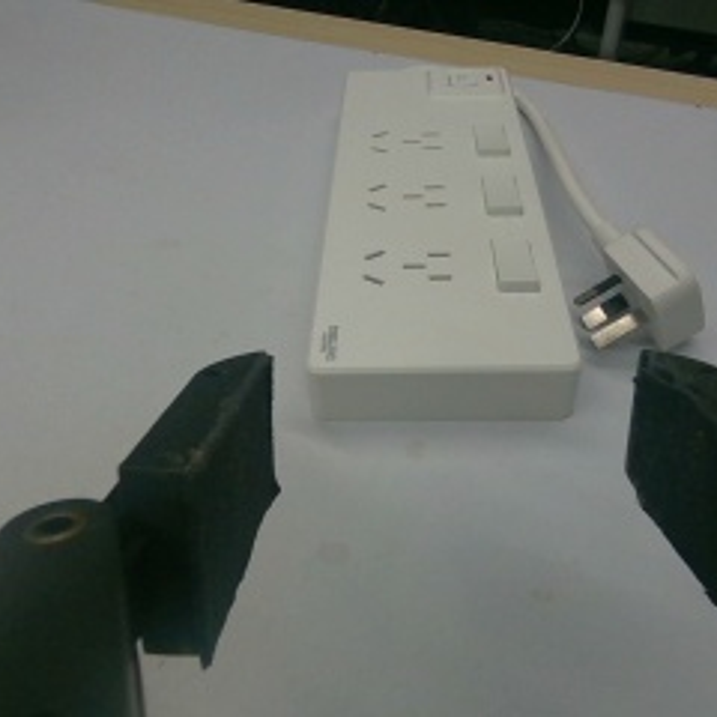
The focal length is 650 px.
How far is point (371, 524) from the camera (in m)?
0.19
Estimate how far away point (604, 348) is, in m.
0.23
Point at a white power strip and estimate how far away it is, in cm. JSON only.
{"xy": [443, 336], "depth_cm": 20.9}
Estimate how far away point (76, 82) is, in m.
0.41
